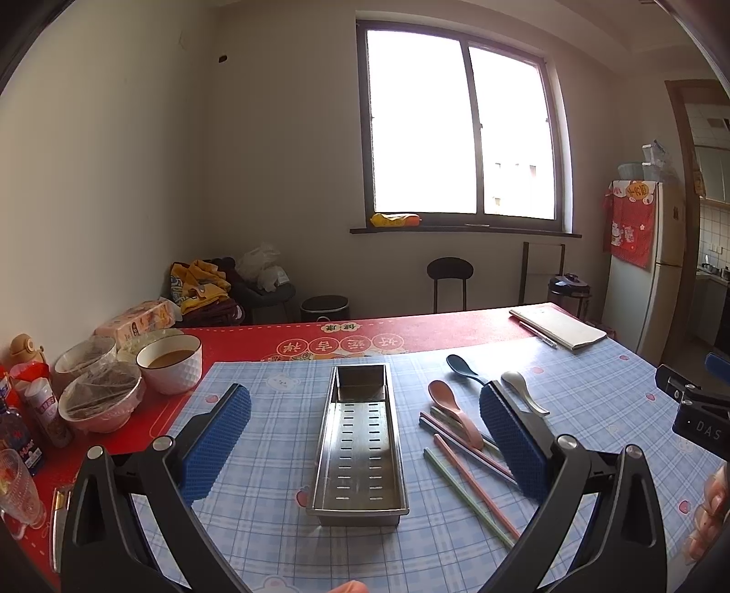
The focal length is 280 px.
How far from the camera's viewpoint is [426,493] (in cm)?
25.8

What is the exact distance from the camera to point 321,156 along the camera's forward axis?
1271mm

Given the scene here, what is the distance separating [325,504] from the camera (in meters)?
0.25

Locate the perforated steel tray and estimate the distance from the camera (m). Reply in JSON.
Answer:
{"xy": [358, 438], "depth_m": 0.354}

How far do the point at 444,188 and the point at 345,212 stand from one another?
24.40 inches

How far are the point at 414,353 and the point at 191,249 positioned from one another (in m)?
1.12

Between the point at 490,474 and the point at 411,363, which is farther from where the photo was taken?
the point at 411,363

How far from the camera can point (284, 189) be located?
4.259ft

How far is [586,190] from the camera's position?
4.506ft

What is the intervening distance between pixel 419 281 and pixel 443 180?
618 mm

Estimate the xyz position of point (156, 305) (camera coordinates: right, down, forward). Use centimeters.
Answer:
(-62.8, 0.7, 68.9)

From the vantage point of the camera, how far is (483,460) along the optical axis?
0.29 m

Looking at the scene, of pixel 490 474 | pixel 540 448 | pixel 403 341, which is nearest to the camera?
pixel 540 448

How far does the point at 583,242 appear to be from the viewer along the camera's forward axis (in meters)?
1.49

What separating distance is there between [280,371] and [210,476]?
47.8 cm

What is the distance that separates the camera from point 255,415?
1.310 feet

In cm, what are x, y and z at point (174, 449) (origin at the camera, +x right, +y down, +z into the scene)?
(-5.6, 4.3, 6.2)
